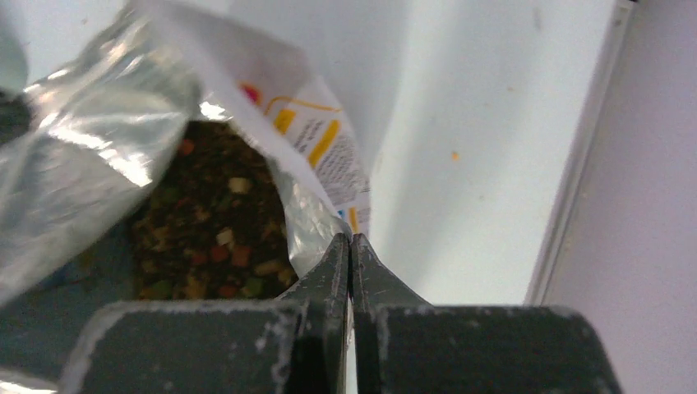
- the spot at (514, 34) depth (from camera): 42.5 cm.
- estimated depth of the spot at (625, 326): 42.0 cm.
- the spot at (463, 146) observed depth: 43.4 cm.
- Euclidean the spot at (514, 34)–the spot at (463, 146): 14.7 cm.
- depth of the spot at (473, 140): 43.5 cm.
- depth to the spot at (580, 137): 46.3 cm.
